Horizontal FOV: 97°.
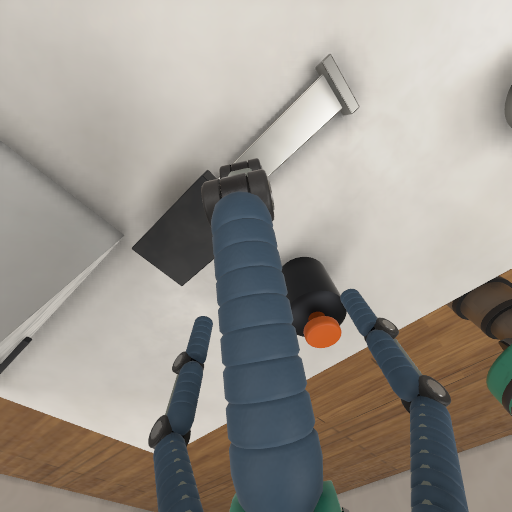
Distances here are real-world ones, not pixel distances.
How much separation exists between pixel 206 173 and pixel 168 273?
13.7cm

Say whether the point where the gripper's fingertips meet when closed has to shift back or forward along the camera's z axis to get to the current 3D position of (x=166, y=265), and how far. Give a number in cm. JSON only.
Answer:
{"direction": "forward", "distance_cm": 11.7}

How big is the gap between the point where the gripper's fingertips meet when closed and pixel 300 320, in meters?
0.178

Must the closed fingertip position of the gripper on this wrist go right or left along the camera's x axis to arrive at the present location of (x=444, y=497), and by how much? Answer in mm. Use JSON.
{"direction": "right", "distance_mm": 53}

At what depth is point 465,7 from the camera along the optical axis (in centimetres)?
24.8

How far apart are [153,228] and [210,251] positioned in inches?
2.81

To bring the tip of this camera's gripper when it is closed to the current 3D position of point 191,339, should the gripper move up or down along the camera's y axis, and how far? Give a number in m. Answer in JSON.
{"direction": "down", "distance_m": 0.050}

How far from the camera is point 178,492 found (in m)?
0.091

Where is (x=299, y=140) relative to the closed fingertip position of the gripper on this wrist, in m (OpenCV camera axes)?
(0.047, -0.162, 0.115)

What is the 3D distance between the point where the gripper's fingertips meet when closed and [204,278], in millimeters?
250

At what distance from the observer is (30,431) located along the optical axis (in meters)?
1.967

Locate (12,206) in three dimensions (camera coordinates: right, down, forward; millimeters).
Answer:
(-266, -54, 247)

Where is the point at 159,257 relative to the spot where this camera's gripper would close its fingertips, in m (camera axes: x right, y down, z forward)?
(-0.131, -0.012, 0.111)

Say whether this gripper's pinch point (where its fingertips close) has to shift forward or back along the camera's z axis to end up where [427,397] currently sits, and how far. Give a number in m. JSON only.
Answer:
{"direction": "back", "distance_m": 0.065}

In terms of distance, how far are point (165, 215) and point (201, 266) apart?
0.252 ft

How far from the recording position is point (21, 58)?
0.252 metres

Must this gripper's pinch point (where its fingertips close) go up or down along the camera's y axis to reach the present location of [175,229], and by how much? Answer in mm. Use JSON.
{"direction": "up", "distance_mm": 45}

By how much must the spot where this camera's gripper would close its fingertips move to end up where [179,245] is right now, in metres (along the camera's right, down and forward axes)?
(-0.103, -0.027, 0.104)

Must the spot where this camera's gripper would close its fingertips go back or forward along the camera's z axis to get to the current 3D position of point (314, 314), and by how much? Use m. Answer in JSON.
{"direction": "forward", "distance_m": 0.140}

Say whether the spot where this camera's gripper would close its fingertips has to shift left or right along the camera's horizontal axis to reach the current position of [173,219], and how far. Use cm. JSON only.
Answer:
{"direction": "left", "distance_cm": 10.5}
